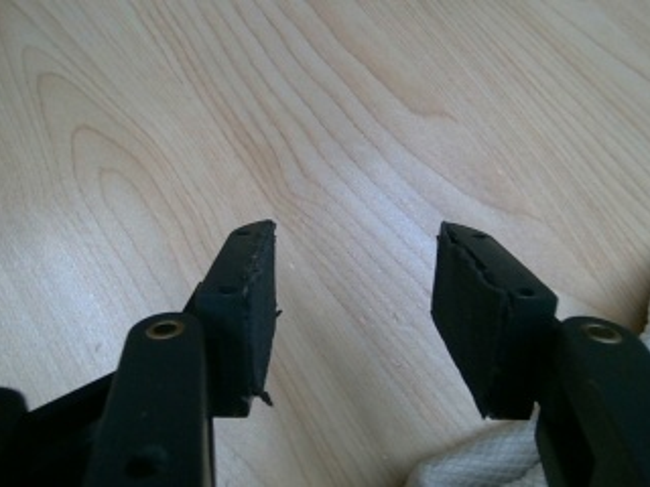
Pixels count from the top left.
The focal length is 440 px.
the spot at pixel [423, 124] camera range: 18.2cm
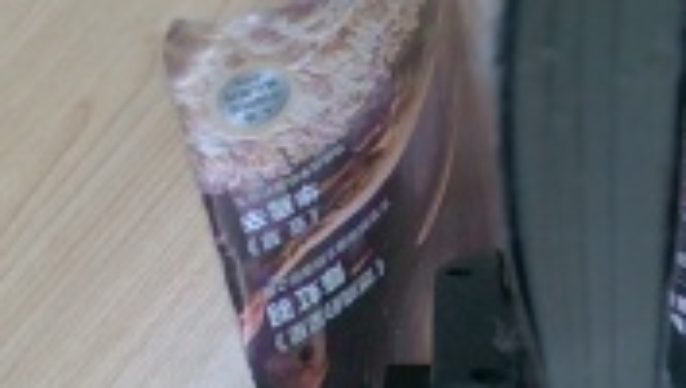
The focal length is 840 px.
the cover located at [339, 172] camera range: 17.3cm
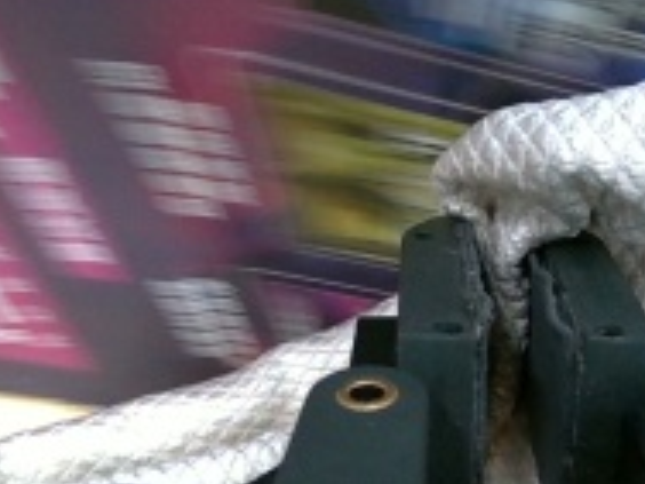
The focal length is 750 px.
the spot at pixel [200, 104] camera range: 12.8cm
